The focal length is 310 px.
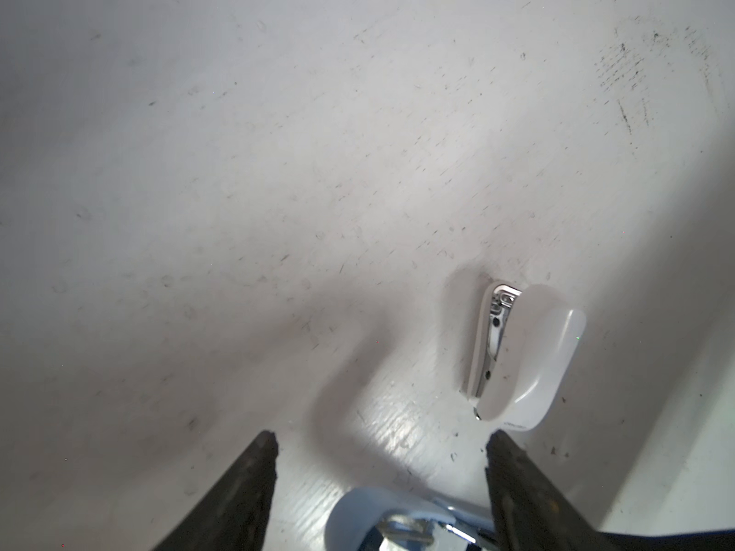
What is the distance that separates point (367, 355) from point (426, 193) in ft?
0.246

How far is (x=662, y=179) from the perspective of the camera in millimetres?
195

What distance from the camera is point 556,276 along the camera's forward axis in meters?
0.166

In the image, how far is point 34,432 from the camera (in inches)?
4.17

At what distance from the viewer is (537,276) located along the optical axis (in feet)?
0.533

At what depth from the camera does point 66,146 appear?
0.111m

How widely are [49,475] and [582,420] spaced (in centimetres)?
23.1

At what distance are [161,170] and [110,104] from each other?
0.027 m

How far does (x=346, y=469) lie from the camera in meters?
0.133

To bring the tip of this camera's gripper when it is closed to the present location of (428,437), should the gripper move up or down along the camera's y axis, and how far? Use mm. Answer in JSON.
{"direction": "down", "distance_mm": 21}

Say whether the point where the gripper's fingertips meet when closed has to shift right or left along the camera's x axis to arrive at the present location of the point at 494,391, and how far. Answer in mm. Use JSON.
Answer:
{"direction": "right", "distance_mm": 51}

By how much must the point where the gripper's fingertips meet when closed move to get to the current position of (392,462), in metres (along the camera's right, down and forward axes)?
(0.008, 0.028, 0.043)

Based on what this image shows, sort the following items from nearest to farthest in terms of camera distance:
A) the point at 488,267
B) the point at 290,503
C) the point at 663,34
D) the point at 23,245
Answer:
the point at 23,245 < the point at 290,503 < the point at 488,267 < the point at 663,34

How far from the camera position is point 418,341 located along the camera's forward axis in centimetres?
14.3

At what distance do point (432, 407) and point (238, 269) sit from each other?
102 mm

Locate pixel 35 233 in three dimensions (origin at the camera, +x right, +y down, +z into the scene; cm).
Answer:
(-11.0, -1.3, 10.8)

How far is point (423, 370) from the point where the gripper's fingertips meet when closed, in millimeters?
54

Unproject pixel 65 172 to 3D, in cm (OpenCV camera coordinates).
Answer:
(-10.4, -3.3, 11.0)

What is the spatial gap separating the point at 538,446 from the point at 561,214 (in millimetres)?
117

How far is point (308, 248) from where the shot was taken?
0.428 feet

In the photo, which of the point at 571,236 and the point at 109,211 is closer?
the point at 109,211

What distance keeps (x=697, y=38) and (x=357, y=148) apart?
280 mm

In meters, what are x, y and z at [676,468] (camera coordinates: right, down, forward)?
(0.192, 0.111, 0.186)

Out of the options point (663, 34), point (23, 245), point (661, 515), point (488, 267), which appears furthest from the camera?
point (663, 34)

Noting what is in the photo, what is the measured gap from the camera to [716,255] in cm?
20.7

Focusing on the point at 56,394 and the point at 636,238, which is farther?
the point at 636,238

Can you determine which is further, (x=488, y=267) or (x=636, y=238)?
(x=636, y=238)
